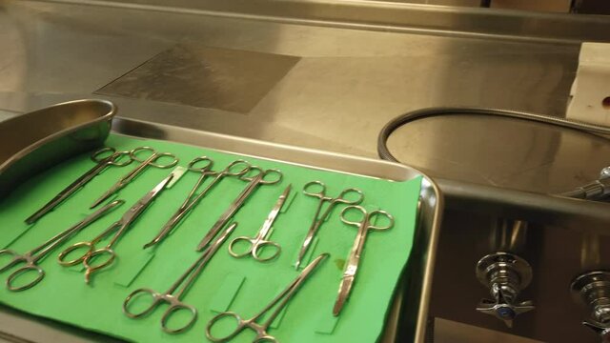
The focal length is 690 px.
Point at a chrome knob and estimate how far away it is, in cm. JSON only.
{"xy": [504, 285], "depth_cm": 75.7}
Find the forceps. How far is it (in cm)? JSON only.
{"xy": [111, 229], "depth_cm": 67.7}
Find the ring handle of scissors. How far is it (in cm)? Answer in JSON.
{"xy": [138, 295], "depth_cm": 61.4}
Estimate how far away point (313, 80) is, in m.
1.01
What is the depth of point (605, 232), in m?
0.71
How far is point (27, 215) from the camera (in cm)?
69.5
